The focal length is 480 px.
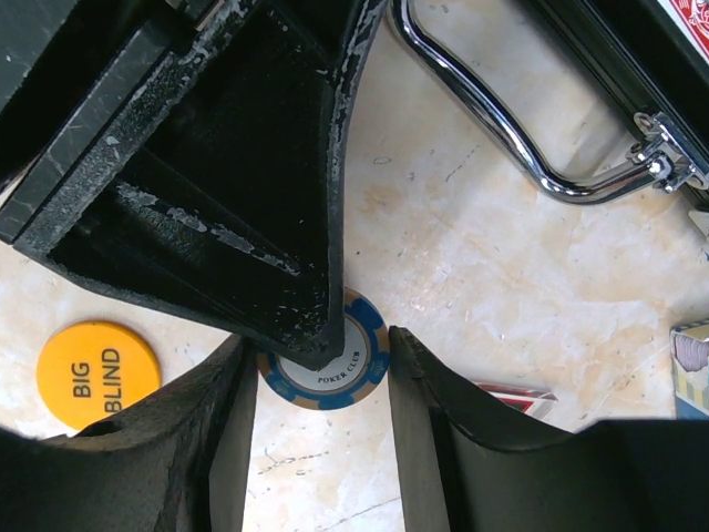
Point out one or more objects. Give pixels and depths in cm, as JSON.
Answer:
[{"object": "blue-and-orange poker chip", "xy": [348, 359], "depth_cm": 14.0}, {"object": "orange BIG BLIND token", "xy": [98, 371], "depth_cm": 18.9}]

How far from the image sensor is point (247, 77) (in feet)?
0.275

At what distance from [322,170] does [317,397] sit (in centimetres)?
7.5

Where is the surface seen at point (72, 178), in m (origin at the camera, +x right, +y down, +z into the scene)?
(-0.047, -0.015, 0.078)

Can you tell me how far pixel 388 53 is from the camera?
175 millimetres

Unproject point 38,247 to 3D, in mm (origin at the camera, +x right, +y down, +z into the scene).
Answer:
(-58, -3, 85)

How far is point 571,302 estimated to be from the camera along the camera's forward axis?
201 millimetres

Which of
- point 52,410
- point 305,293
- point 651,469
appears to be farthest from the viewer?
point 52,410

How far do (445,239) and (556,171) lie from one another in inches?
1.99

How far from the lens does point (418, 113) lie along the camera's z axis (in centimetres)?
18.1

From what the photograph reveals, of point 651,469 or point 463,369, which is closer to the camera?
point 651,469

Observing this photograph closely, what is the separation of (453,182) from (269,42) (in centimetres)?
11.9

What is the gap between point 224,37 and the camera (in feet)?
0.234

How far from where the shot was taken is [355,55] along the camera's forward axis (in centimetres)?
8.2

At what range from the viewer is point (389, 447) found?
0.688ft

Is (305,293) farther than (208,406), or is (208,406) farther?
(305,293)

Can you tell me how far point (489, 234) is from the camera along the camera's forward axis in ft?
0.632

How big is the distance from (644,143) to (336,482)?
17.9 centimetres
